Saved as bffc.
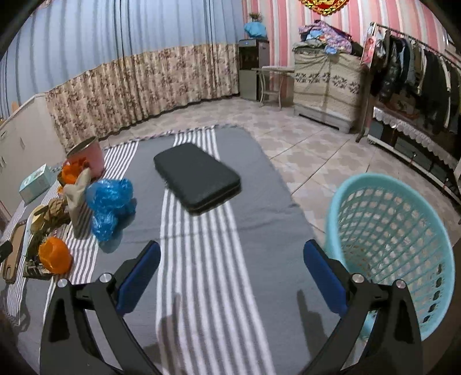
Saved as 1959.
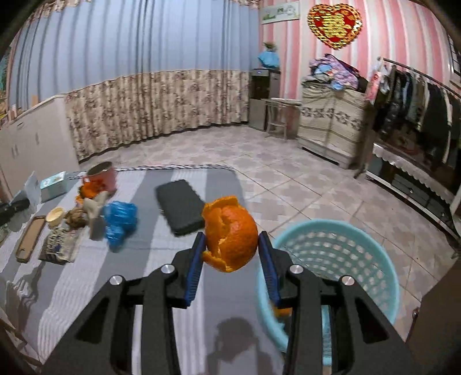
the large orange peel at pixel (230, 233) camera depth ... 4 in
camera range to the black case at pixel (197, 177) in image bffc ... 9 in
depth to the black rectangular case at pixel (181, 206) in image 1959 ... 13 in
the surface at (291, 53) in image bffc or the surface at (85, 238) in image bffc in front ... The surface at (85, 238) in image bffc
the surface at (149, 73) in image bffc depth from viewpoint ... 69 in
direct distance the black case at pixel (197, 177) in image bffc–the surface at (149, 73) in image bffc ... 92 in
